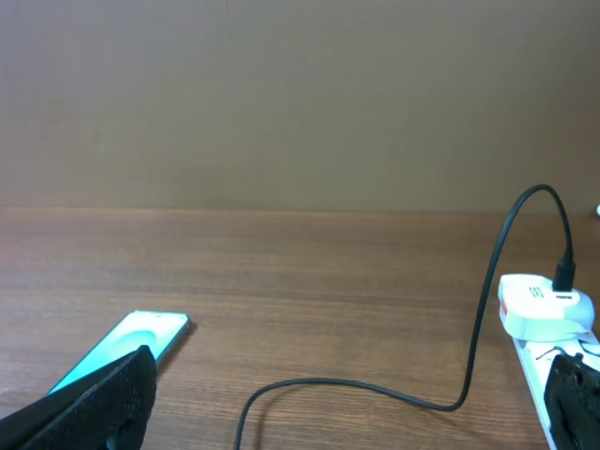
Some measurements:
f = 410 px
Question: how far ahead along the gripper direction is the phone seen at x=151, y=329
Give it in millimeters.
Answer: 232

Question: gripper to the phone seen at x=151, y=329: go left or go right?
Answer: left

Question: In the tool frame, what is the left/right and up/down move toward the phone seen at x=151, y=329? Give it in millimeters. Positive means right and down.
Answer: -191, 178

